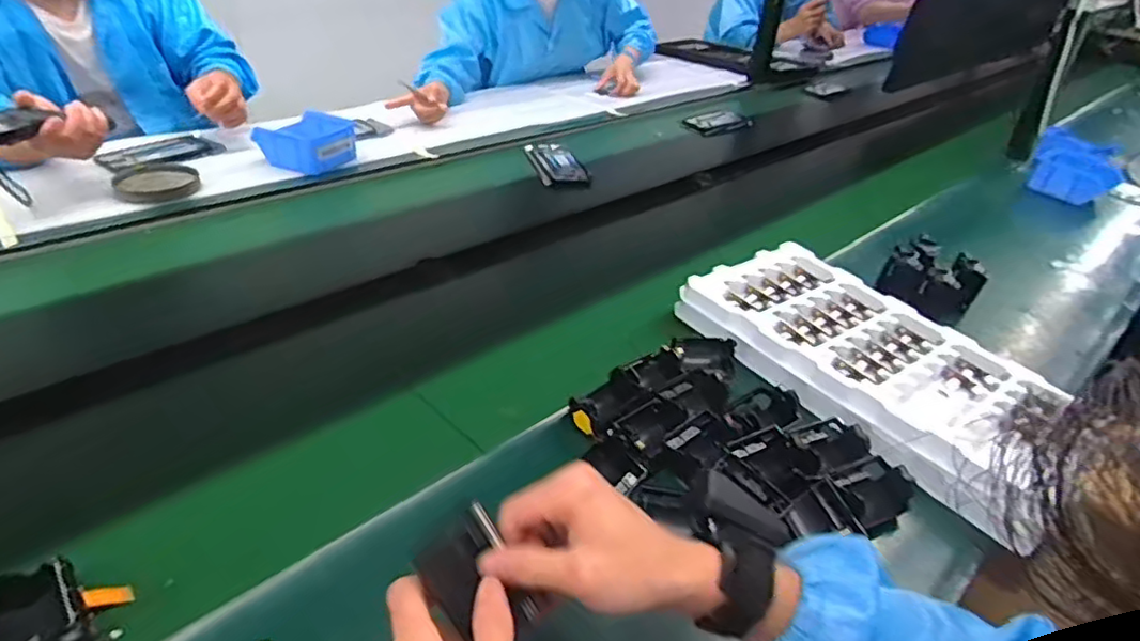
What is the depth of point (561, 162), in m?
1.271
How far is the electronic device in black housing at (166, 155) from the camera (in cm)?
112.3
